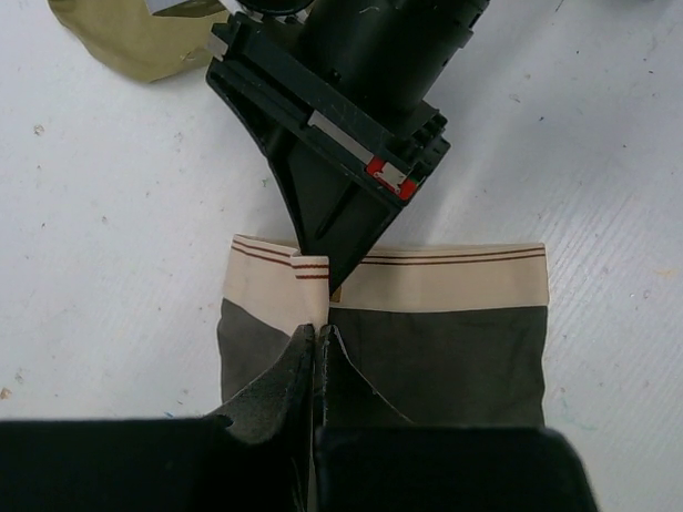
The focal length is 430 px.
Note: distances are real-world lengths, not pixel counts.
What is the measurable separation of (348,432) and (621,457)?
27.1 centimetres

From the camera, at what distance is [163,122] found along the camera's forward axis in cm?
28.8

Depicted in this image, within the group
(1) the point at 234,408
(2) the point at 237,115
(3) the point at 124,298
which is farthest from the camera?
(3) the point at 124,298

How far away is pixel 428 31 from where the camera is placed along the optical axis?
0.505ft

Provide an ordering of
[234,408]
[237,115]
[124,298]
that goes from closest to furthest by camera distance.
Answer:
[234,408] < [237,115] < [124,298]

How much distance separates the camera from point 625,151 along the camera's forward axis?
247mm

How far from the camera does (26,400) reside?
0.28 meters

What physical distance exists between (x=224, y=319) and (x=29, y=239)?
151mm

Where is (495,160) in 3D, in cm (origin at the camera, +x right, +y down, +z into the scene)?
(9.1, -5.7, 25.6)

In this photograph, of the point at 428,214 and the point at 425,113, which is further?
the point at 428,214

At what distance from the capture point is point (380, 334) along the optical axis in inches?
9.90

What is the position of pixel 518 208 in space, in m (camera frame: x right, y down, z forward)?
(0.104, -0.028, 0.252)

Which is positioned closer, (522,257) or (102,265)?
(522,257)

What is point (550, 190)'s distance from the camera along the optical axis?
0.25m

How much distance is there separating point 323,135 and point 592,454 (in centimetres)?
22.6

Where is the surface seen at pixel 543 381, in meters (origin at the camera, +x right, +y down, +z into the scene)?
(0.114, 0.071, 0.241)

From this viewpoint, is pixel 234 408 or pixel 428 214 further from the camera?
pixel 428 214

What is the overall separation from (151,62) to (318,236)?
18.2 centimetres

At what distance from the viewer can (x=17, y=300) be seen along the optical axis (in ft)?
0.96

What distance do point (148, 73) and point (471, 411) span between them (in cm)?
29.3

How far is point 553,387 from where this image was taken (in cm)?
24.2

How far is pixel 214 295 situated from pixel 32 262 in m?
0.13

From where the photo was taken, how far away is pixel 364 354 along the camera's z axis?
0.25 metres
